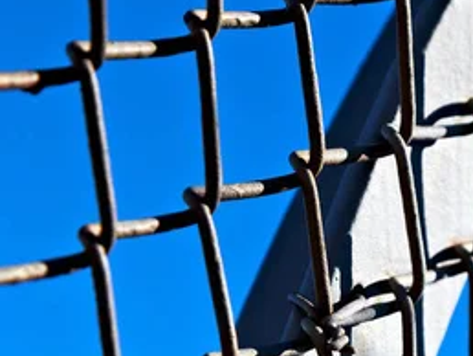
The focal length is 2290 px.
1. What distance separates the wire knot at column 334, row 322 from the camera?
~29.1 inches
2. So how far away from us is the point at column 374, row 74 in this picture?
~31.0 inches
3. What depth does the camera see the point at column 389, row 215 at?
~30.8 inches
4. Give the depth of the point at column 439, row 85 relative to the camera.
~31.3 inches
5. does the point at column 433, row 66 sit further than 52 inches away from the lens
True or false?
False
